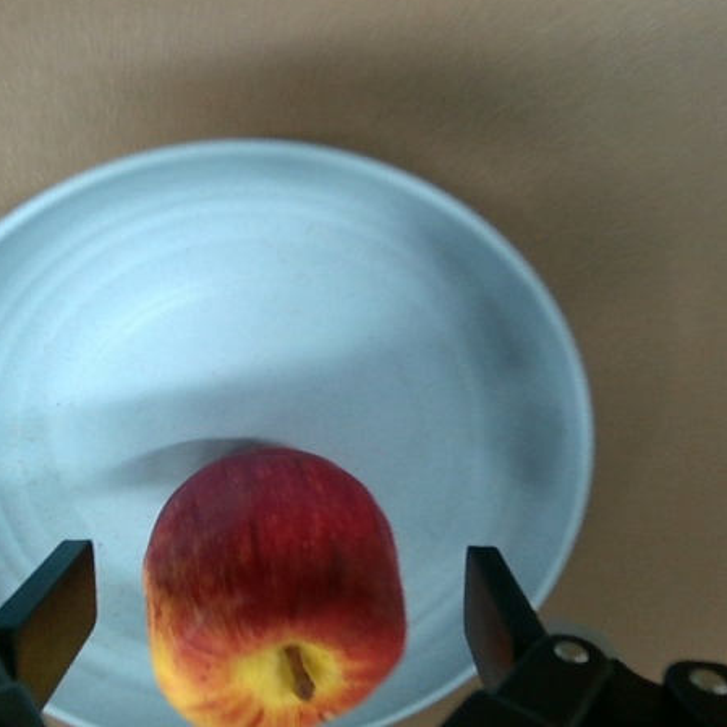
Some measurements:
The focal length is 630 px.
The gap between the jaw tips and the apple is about 2 centimetres.
